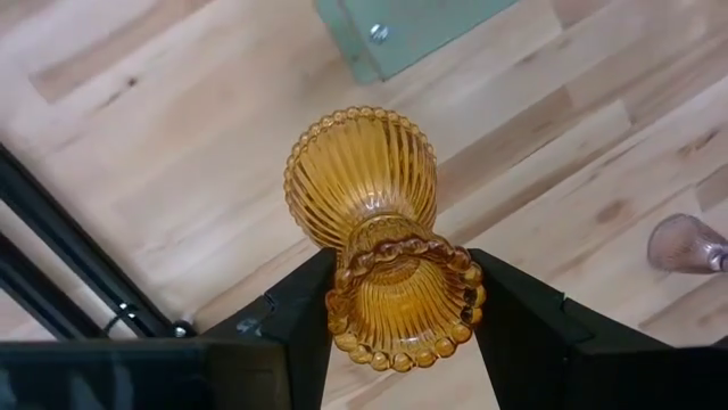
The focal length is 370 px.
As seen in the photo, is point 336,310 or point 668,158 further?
point 668,158

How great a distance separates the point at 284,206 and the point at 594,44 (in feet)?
1.137

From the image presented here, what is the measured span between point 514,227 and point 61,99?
0.445 m

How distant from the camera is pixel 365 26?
1.085 ft

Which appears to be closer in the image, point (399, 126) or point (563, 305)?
point (563, 305)

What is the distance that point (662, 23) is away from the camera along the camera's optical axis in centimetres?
36.9

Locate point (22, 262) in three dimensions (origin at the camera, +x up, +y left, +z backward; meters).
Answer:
(-0.049, 0.308, -0.326)

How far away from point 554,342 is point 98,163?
1.262 feet

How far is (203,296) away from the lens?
37.0 cm

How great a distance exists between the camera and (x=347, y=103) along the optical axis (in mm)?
344

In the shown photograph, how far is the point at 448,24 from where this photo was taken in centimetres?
34.0

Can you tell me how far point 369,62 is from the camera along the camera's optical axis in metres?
0.338

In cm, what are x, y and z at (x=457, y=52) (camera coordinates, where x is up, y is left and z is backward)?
(14.6, -8.6, -34.7)

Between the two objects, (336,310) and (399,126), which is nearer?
(336,310)

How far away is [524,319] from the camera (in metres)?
0.070

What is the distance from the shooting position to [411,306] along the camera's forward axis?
97mm

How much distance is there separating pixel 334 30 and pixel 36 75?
0.252 meters
